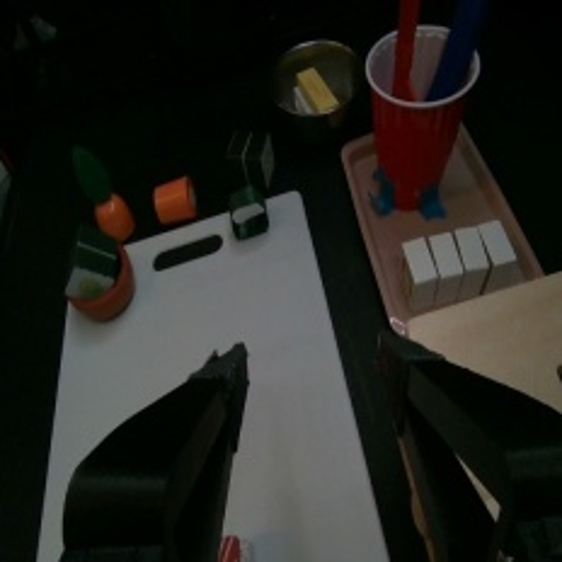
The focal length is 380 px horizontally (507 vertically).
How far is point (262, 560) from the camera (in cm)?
28.2
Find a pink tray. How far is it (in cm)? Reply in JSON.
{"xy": [505, 207], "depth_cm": 39.2}
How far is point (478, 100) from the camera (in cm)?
49.9
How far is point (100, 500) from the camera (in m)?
0.070
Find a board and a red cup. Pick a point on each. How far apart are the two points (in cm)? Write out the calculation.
Board: at (284, 388), depth ≈ 34.4 cm
Red cup: at (422, 110), depth ≈ 32.7 cm
Offset in the image plane ≈ 21.8 cm
Depth offset = 34.4 - 32.7 = 1.7 cm
Straight-line distance = √(offset in the image plane² + depth offset²) = √(21.8² + 1.7²) = 21.9 cm
